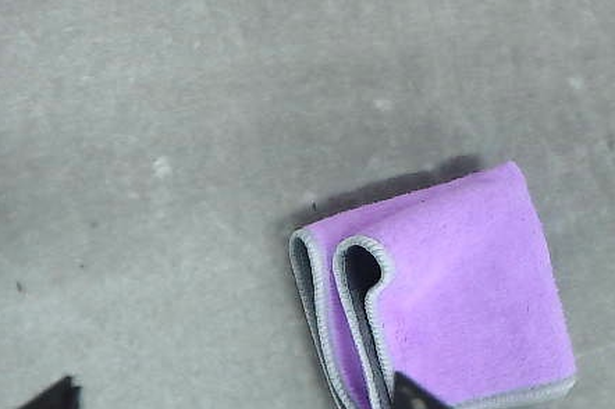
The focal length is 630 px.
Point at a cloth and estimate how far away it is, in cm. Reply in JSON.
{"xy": [429, 283], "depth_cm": 31.3}
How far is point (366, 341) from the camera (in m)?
0.299
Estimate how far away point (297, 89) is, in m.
0.334
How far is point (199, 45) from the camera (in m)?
0.323
